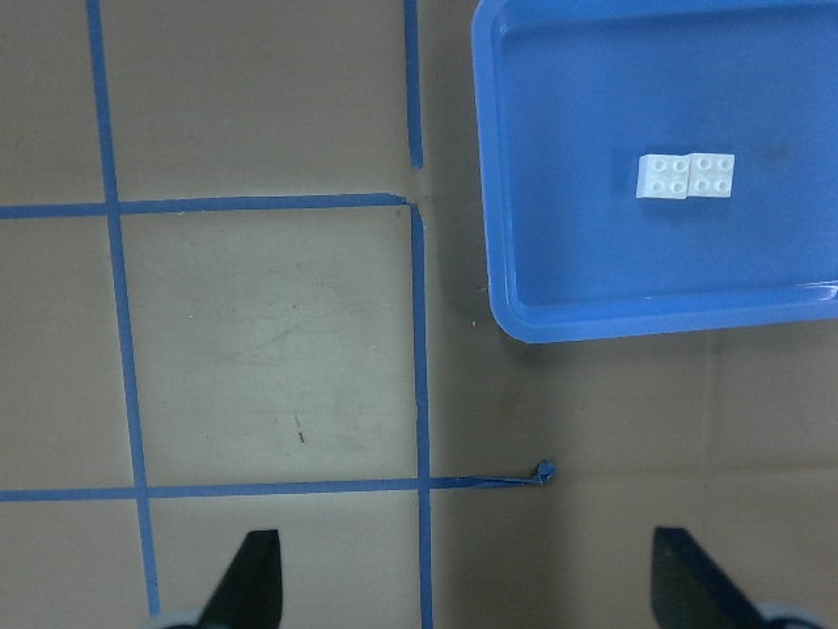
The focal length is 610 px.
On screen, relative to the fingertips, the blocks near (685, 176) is higher.
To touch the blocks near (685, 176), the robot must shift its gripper 18 centimeters right, 13 centimeters up and 32 centimeters forward.
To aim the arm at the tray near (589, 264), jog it 12 centimeters right and 6 centimeters up.
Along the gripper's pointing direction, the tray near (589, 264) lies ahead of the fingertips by 34 centimeters.
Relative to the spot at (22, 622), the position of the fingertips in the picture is higher.
